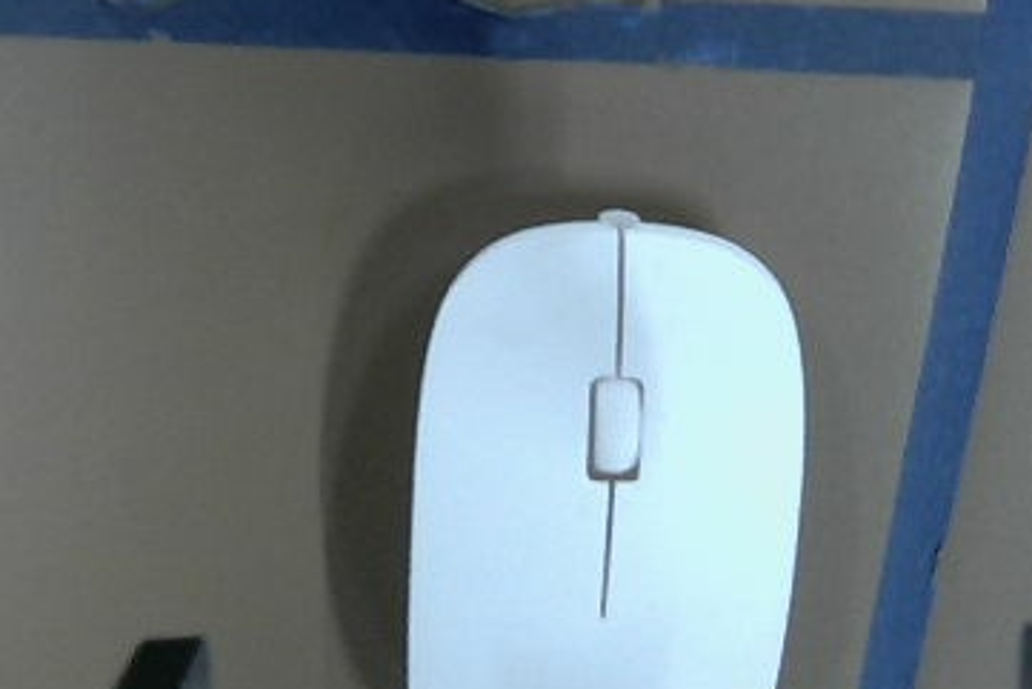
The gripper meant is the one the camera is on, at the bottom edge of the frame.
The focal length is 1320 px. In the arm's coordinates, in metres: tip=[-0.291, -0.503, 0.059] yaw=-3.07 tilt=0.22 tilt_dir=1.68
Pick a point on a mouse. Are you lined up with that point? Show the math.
Mouse: at (613, 384)
Spot straight below the gripper: (592, 531)
Offset right in the image ≈ 0.003 m
Offset up in the image ≈ 0.023 m
Image right, in the arm's axes = (cos(yaw), sin(yaw)) = (cos(-3.07), sin(-3.07)) = (-0.997, -0.072)
Image up, in the arm's axes = (-sin(yaw), cos(yaw)) = (0.072, -0.997)
Move = offset right × image right + offset up × image up = 0.003 × (-0.997, -0.072) + 0.023 × (0.072, -0.997) = (-0.001, -0.023) m
Goal = tip + move = (-0.291, -0.503) + (-0.001, -0.023) = (-0.292, -0.526) m
Length of the move = √((-0.001)² + (-0.023)²) = 0.023 m
Lined up (within 0.02 m)? 0.023 ≥ 0.02, so no
